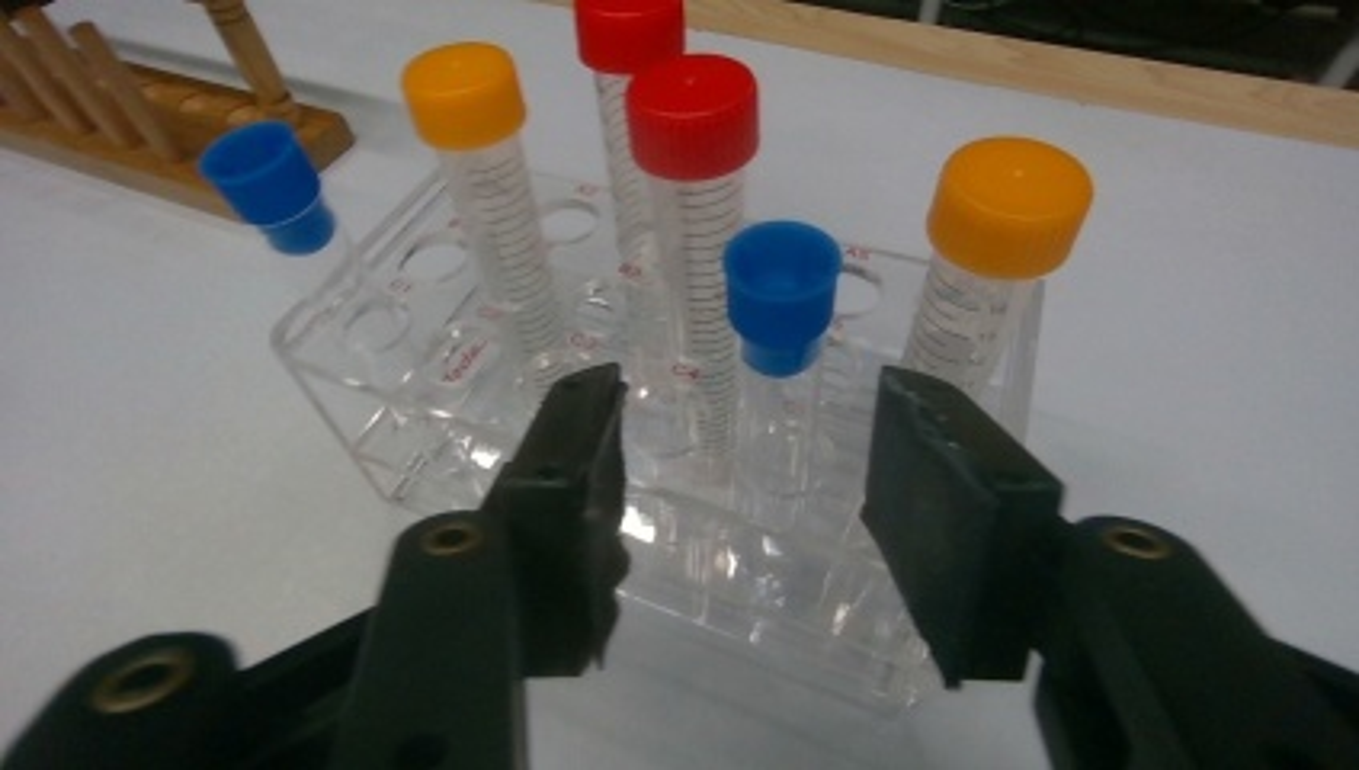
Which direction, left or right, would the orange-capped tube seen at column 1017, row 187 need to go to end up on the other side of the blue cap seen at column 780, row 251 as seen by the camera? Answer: left
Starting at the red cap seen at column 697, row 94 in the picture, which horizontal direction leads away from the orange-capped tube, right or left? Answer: left
